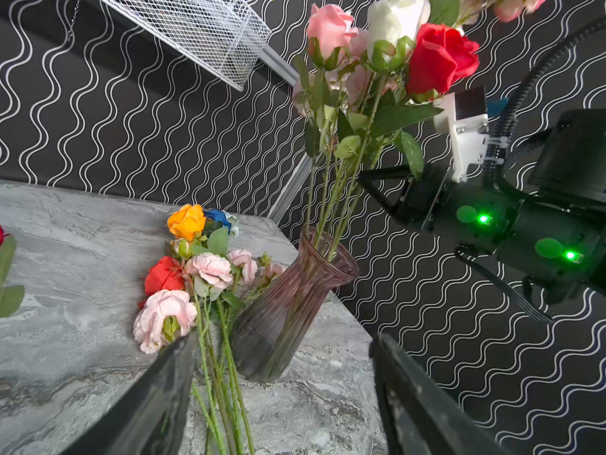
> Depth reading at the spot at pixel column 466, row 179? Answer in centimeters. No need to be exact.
approx. 27 cm
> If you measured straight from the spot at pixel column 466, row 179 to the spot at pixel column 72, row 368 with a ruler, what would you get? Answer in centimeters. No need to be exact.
approx. 45 cm
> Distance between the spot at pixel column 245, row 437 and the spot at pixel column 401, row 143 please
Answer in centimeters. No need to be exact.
approx. 37 cm
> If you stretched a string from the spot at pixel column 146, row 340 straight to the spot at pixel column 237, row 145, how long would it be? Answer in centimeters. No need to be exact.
approx. 50 cm
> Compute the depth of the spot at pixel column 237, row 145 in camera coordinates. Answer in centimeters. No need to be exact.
approx. 67 cm
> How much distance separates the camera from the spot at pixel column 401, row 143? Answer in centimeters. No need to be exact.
approx. 28 cm
